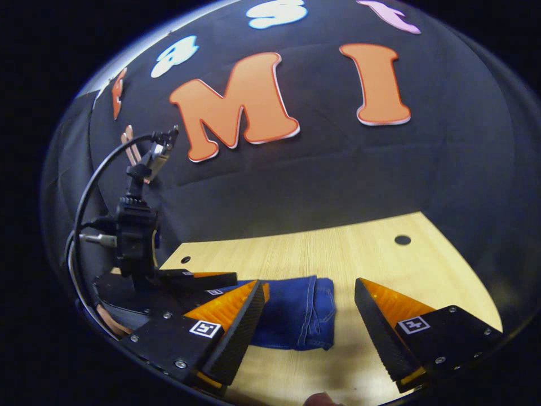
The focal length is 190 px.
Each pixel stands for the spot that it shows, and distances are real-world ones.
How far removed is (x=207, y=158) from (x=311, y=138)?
0.32 meters

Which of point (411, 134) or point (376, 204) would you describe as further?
point (376, 204)

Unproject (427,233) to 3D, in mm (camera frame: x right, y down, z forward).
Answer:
(502, 111, 408)

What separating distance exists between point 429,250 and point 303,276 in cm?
38.1

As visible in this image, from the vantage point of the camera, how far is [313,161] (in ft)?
1.59

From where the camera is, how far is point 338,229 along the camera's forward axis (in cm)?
60.6

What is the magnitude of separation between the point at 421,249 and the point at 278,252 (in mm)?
460

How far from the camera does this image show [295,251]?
560 mm

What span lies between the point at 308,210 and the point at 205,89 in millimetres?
557

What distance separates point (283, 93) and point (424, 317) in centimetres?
53.1

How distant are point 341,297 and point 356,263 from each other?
134 mm

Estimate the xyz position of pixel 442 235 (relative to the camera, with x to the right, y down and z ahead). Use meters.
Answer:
(0.540, 0.118, 0.366)

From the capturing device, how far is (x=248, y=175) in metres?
0.55

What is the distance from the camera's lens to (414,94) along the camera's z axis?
0.30 metres

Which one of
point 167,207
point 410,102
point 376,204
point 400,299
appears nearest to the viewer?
point 400,299

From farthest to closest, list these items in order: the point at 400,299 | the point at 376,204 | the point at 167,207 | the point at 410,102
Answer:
the point at 167,207
the point at 376,204
the point at 410,102
the point at 400,299

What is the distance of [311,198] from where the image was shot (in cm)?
55.8

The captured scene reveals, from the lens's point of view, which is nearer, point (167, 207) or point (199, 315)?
point (199, 315)

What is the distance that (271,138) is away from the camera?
0.47 meters

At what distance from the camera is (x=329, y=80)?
34.9 centimetres

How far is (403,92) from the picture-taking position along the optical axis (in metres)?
0.31

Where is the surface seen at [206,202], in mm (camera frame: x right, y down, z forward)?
(-241, -2, 641)
